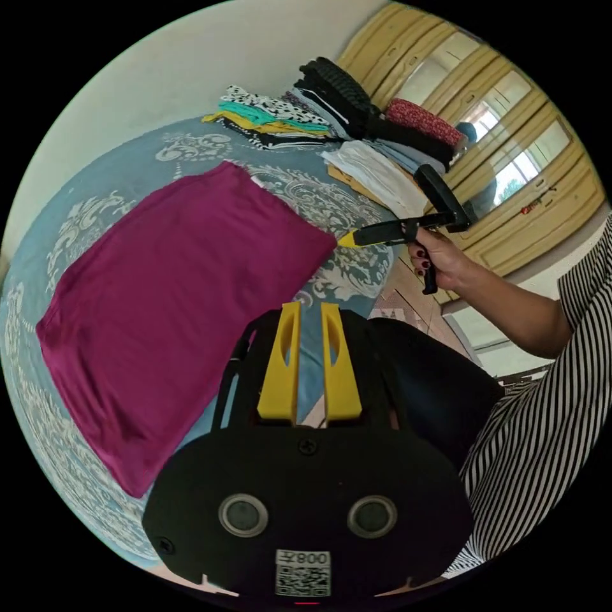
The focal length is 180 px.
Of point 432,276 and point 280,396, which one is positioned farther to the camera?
point 432,276

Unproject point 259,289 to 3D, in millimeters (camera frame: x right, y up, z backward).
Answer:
(-68, 30, -244)

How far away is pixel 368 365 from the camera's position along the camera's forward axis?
7.9 centimetres

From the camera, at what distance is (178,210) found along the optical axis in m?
0.233

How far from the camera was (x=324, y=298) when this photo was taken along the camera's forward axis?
0.280 metres

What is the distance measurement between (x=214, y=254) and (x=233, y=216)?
0.275ft

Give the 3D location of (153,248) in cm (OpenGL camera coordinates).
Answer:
(-23.7, 9.6, -20.4)

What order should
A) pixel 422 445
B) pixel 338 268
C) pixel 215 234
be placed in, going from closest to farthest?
pixel 422 445, pixel 215 234, pixel 338 268

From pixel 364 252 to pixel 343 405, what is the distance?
0.349 metres

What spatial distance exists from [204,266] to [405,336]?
0.339 meters

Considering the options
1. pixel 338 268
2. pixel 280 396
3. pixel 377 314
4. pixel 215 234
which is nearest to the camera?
pixel 280 396

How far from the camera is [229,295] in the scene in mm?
229

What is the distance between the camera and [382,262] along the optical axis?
36.5 cm

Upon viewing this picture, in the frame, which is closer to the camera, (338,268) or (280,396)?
(280,396)

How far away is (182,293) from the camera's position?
20.6 centimetres

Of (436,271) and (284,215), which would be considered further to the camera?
(284,215)

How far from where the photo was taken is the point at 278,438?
48 millimetres

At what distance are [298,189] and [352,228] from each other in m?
0.159

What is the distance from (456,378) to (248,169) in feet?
1.973

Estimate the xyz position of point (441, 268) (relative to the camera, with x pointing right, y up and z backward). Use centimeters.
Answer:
(19.3, 6.1, -21.1)

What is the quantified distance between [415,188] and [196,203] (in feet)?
2.478

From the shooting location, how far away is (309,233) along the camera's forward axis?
0.297m

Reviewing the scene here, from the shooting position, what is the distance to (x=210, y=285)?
0.732 feet
